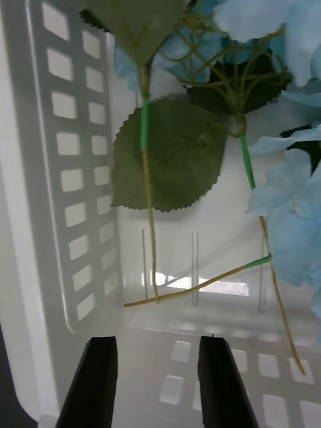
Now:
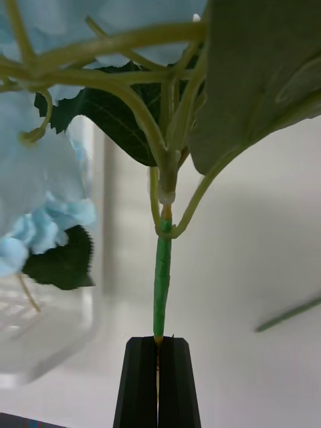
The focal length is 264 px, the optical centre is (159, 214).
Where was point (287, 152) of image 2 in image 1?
out of view
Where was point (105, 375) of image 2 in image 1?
out of view
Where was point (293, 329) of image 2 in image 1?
out of view
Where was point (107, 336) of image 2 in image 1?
out of view
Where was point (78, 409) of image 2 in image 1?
out of view
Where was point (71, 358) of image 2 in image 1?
out of view
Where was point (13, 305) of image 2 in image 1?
[253, 352]
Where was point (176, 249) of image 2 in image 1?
out of view
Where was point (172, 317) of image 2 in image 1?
out of view
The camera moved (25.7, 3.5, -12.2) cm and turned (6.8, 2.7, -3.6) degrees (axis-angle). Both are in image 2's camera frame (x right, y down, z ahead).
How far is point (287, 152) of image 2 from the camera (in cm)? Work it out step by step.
Match in image 1: out of view, so can't triangulate
Depth by eye ≈ 27.3 cm
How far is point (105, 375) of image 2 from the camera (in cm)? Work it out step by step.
Match in image 1: out of view, so can't triangulate
Depth by eye ≈ 34.7 cm
